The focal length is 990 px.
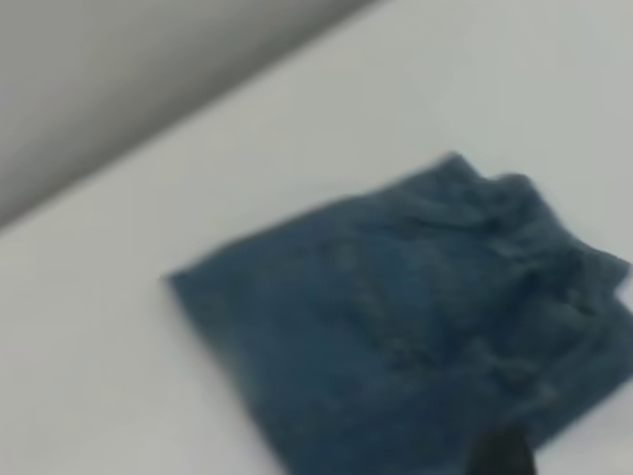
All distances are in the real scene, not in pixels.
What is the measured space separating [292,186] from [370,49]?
0.148 m

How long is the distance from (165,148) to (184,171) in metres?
0.027

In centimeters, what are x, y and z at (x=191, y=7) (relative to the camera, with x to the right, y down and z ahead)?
(-8.9, -16.5, 73.2)

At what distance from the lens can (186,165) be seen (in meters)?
0.715

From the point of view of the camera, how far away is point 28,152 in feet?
2.394

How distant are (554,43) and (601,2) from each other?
2.48 inches

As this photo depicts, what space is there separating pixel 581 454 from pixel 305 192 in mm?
257

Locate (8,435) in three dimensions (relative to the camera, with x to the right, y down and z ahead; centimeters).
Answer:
(-18.0, 11.7, 60.8)

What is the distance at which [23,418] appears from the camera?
2.011 ft

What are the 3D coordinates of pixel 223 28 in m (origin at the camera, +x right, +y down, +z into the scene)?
(-0.069, -0.157, 0.764)

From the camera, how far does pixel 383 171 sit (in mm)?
695

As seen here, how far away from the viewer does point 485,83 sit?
0.744 metres

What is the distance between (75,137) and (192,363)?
21.6cm

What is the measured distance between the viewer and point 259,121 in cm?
73.3

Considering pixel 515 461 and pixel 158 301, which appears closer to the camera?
pixel 515 461

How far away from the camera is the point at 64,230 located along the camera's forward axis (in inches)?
27.32

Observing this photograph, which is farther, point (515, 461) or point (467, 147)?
point (467, 147)

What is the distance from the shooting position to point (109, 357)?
63.3 centimetres

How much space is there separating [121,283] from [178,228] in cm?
5.3

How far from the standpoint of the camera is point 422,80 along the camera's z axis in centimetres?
74.9

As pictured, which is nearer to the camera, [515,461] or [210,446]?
[515,461]
